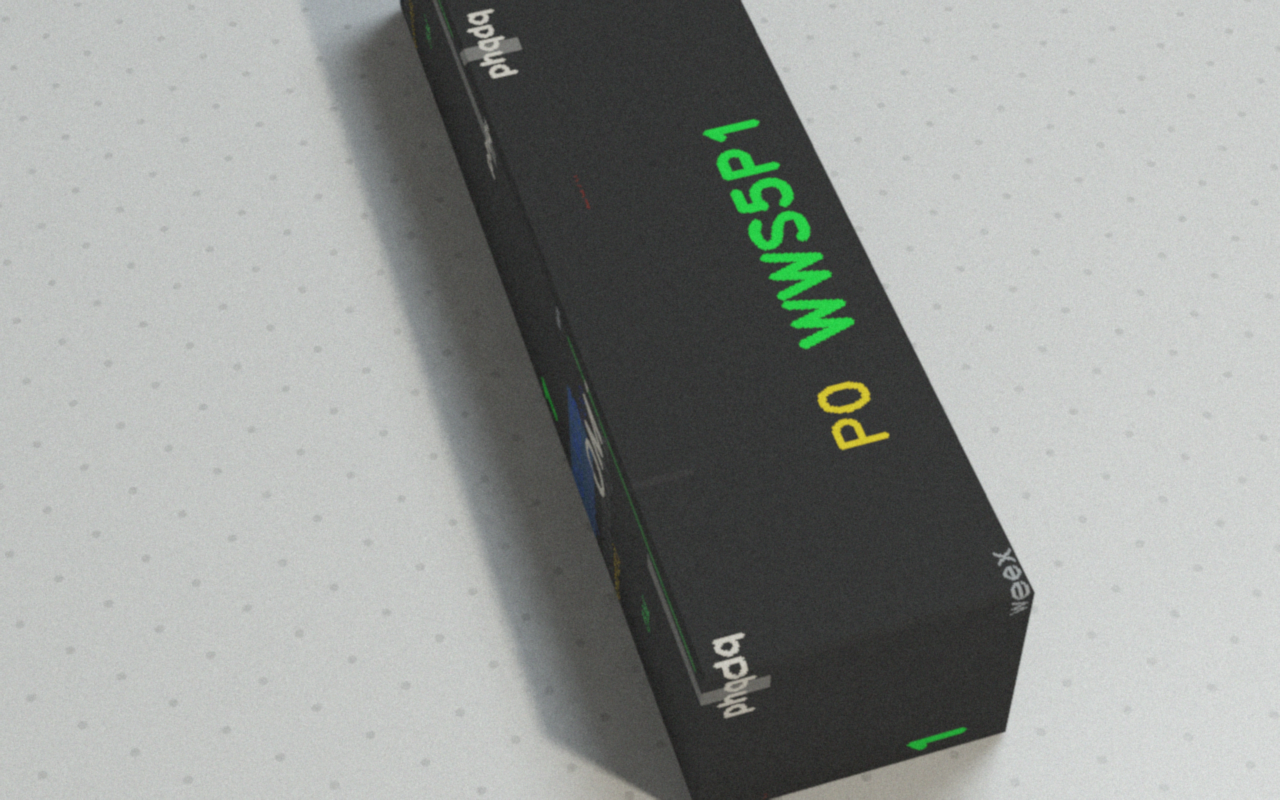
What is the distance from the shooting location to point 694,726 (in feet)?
1.145

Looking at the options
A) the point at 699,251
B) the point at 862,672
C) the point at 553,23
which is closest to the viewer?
the point at 862,672

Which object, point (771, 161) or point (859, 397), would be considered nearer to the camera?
point (859, 397)

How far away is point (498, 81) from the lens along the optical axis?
407 mm

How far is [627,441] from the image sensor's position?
0.360m

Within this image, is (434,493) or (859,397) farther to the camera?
(434,493)

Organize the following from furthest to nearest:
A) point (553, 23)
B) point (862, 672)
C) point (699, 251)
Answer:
point (553, 23) > point (699, 251) > point (862, 672)

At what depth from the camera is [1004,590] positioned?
34.3cm

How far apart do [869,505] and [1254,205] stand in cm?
13.0

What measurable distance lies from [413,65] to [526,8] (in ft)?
0.180

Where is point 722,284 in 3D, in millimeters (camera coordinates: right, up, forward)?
(13, 18, 379)

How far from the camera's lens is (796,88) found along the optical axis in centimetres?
46.2

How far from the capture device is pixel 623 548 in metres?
0.372

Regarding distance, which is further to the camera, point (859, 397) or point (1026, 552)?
point (1026, 552)

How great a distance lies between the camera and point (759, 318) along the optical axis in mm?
374

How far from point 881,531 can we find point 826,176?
0.070 m

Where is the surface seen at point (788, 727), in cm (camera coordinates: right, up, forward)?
(2.2, -4.7, 35.2)

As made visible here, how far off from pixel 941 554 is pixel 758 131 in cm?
8.8

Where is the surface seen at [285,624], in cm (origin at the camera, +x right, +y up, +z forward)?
(-5.7, -3.6, 38.9)

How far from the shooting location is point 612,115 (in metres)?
0.402

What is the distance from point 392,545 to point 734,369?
0.069 m

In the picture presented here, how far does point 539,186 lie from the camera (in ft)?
1.286

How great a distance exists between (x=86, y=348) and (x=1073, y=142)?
0.184 metres
